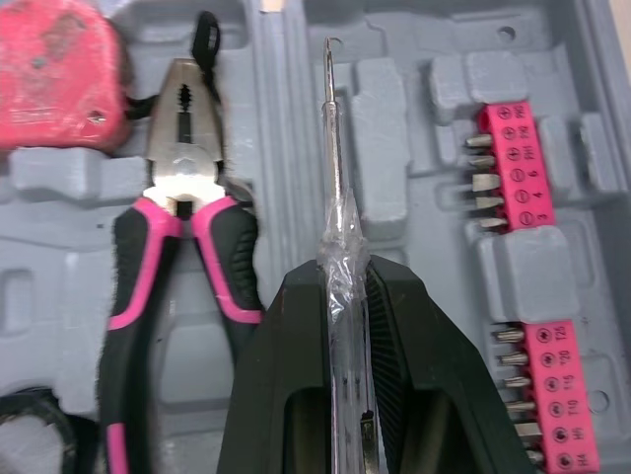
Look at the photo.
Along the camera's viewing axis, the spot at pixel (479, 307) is 13.3 centimeters out.
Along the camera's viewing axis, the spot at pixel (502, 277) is 12.7 centimeters out.
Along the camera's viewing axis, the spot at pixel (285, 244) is 12.9 centimeters out.
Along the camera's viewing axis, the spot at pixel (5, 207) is 13.6 centimeters out.
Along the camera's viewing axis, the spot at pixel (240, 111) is 13.8 centimeters out.
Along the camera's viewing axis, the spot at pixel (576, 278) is 13.7 centimeters out.
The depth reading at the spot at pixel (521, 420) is 12.4 centimeters.
